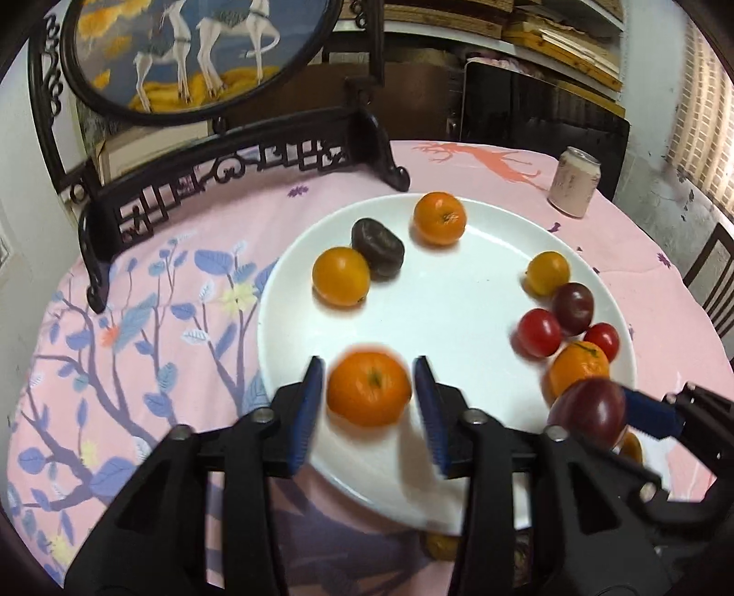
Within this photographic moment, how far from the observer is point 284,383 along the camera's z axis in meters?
0.128

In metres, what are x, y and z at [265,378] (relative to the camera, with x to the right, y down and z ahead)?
(-0.047, 0.041, 0.121)

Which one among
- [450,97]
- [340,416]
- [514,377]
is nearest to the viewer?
[340,416]

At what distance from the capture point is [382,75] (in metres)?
0.278

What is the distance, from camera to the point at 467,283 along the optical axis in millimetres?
210

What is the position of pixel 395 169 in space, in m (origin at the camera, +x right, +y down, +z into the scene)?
(0.034, -0.146, 0.318)

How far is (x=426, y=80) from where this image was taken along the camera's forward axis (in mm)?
790

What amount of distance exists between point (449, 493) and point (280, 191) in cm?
33.7

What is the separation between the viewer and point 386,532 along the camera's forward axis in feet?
0.327

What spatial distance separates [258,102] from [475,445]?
1.102 meters

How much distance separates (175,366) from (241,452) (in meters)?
0.139

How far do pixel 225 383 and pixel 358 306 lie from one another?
102mm

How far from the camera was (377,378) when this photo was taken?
0.402ft

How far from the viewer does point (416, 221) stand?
226mm

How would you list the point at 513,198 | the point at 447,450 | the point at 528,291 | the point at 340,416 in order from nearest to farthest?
the point at 447,450 → the point at 340,416 → the point at 528,291 → the point at 513,198

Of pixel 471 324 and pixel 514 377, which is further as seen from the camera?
pixel 471 324

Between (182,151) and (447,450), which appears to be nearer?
(447,450)

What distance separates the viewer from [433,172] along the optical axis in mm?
364

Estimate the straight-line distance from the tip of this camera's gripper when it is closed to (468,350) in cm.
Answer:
7.5

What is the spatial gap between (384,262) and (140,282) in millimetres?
237

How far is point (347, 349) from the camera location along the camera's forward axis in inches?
6.60

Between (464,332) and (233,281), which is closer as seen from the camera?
(464,332)

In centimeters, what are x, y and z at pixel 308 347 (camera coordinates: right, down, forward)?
(-3.4, 3.3, 16.2)

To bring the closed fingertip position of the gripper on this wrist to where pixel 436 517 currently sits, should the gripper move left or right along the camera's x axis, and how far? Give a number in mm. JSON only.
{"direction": "right", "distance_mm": 27}

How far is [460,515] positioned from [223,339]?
0.572 ft

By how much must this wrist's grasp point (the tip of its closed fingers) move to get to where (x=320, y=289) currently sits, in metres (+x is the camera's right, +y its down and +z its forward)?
(-0.029, -0.035, 0.044)

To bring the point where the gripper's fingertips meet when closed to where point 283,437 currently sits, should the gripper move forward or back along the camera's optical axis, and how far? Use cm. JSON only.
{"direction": "back", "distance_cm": 5.8}
